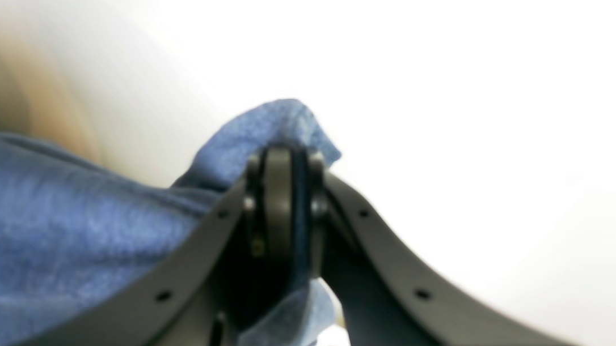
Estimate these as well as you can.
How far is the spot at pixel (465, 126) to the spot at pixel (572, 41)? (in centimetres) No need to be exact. About 15 cm, straight-line.
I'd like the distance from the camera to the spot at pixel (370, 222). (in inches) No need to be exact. 3 in from the camera.
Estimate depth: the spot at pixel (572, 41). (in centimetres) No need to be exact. About 40 cm from the camera.
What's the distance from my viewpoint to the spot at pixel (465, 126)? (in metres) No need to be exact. That's 0.48 m.
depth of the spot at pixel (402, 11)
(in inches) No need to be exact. Maybe 16 in.
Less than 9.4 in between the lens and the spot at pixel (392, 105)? no
